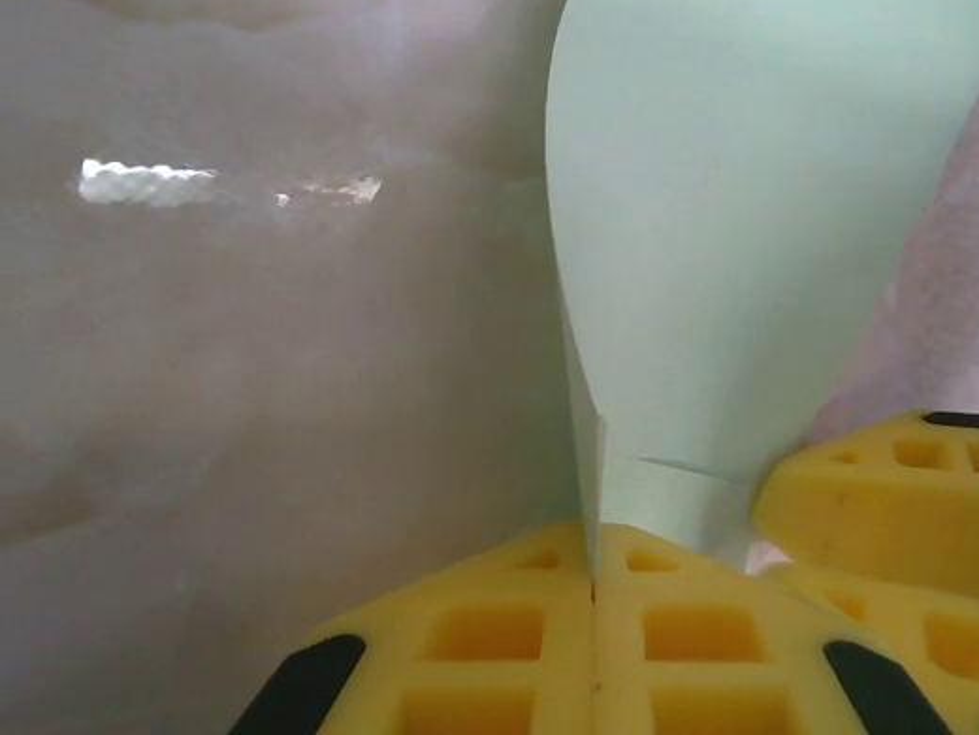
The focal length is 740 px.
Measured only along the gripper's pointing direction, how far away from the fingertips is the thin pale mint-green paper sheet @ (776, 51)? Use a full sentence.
The along-axis distance from the fingertips to the thin pale mint-green paper sheet @ (776, 51) works out to 5.3 cm.
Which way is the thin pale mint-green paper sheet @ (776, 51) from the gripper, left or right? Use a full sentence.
Compared with the jaws, the thin pale mint-green paper sheet @ (776, 51) is off to the right.
